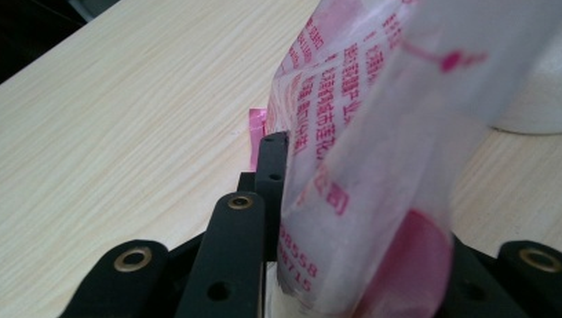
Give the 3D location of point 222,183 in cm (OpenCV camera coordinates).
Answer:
(-3.4, 1.5, 17.6)

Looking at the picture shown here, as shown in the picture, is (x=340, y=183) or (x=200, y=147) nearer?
(x=340, y=183)

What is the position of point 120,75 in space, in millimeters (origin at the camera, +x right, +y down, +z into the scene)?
(-153, -80, 285)

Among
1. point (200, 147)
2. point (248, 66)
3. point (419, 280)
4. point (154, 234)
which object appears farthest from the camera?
point (248, 66)

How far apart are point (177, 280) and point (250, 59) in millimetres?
197

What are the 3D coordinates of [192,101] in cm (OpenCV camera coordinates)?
(-6.7, -4.4, 22.7)

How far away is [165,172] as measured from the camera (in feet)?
0.639

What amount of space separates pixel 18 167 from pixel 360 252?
307 mm

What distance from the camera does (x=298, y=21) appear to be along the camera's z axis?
24.1 centimetres

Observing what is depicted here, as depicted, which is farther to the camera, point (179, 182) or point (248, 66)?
point (248, 66)

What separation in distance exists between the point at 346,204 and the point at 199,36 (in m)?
0.264

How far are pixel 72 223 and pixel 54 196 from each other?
3.8 cm

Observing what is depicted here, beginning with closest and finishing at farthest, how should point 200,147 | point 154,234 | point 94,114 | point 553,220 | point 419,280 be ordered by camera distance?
point 419,280 < point 553,220 < point 154,234 < point 200,147 < point 94,114

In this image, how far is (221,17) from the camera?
284 millimetres

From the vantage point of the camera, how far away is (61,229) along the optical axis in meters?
0.197

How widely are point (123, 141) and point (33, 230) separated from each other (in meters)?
0.083

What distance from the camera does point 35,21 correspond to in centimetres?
145.3

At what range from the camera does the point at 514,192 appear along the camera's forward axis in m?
0.125

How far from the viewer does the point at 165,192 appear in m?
0.186

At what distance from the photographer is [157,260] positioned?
0.060 m

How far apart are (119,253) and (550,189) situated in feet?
0.513

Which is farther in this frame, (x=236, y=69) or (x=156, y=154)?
(x=236, y=69)

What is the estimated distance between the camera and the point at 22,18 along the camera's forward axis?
1432 mm
